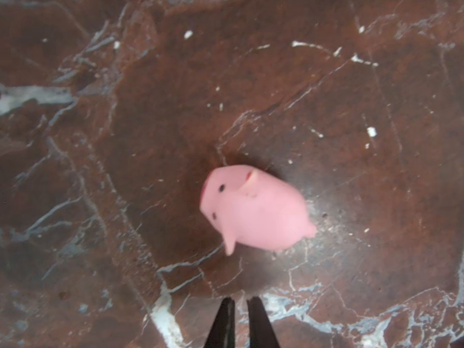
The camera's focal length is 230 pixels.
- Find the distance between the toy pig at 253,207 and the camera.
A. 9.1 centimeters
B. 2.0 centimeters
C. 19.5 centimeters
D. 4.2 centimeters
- A
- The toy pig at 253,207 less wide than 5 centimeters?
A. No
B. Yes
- B
